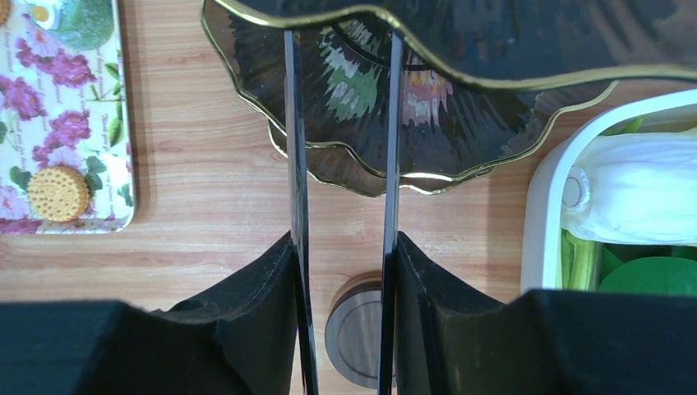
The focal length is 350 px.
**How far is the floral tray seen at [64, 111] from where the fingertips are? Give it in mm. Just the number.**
293

